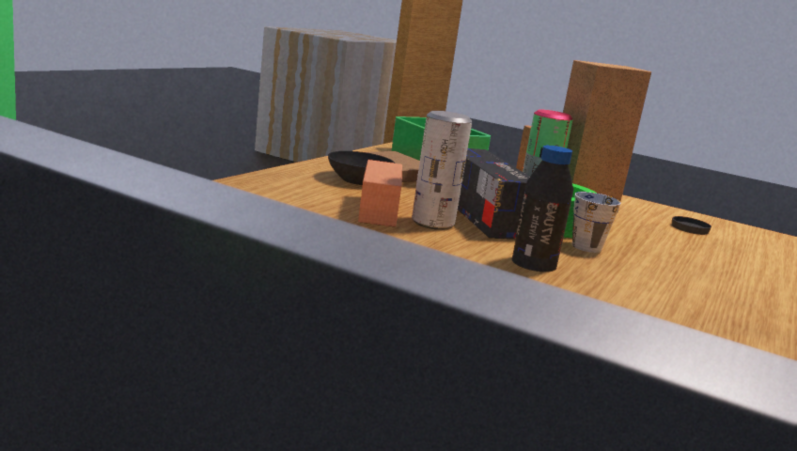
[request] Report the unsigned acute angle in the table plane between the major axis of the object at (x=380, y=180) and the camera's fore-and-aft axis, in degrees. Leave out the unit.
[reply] 2
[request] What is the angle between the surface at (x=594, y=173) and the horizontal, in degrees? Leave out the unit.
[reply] 90
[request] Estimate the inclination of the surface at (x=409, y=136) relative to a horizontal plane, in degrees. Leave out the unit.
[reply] 90
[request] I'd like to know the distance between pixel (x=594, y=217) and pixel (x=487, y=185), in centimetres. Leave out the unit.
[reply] 12.9
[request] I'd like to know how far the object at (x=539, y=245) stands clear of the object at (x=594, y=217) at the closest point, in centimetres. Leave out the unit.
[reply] 6.4
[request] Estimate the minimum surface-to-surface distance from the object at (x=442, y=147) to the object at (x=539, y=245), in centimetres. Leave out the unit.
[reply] 9.4
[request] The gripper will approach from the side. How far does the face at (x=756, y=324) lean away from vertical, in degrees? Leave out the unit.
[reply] 90
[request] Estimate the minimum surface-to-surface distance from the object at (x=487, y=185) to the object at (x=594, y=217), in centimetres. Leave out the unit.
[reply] 4.2
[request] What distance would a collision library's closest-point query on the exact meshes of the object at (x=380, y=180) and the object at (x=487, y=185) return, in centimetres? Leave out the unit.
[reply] 7.6
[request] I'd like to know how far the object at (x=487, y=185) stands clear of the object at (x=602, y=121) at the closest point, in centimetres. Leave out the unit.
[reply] 11.2
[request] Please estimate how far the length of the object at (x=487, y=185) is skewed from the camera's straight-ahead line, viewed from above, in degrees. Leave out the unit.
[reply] 18
